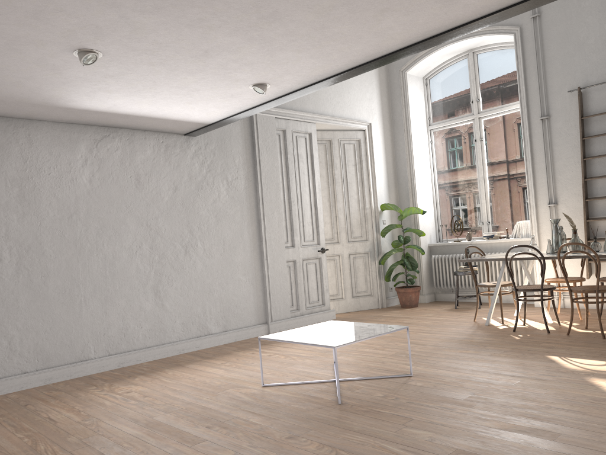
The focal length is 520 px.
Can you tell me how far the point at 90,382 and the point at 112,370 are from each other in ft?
1.43

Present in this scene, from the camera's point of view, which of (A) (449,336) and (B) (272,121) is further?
(B) (272,121)

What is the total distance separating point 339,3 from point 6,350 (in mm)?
4037

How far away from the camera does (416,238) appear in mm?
8504

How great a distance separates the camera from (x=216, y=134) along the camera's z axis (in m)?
6.34

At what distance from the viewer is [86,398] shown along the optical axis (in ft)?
13.9

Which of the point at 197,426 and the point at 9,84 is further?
the point at 9,84

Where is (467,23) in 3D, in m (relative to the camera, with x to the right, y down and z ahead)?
(1.07, -1.36, 3.42)

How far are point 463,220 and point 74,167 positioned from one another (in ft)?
19.3

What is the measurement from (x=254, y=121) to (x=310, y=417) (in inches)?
171

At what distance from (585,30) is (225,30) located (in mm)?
5358

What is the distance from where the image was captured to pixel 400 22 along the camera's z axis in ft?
11.0

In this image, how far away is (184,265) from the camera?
233 inches

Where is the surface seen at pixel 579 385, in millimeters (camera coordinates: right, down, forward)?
(1880, 1045, 3566)

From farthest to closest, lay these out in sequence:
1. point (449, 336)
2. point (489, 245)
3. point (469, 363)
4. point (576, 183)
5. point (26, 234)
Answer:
point (489, 245) → point (576, 183) → point (449, 336) → point (26, 234) → point (469, 363)

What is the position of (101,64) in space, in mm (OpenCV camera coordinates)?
(-1402, -1166, 3652)

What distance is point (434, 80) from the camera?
8.73m

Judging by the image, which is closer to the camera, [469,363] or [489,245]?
[469,363]

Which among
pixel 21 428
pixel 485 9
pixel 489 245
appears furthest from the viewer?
pixel 489 245

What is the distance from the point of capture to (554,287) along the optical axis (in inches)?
217

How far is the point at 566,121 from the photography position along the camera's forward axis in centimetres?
677

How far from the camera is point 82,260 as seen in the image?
5.15 metres

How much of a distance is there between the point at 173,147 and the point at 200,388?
285 cm
